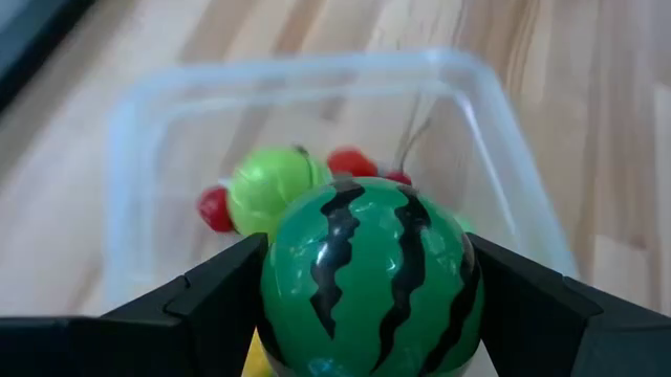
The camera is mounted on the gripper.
Estimate depth: the striped green watermelon ball at (367, 266). I need it in centimetres. roughly 7.0cm
Checking: how far is the spot at (429, 208) from the striped green watermelon ball at (367, 266), in centimetres? roughly 2.2cm
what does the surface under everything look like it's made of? light striped wood
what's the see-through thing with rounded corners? a clear plastic container
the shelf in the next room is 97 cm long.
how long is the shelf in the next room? the shelf is 97 cm long.
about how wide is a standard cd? about 12 cm
Measure how far the spot at (212, 161) and the spot at (652, 65) are from each other. I need it in centimetres. roughly 35.3cm
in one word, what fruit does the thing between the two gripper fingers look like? watermelon
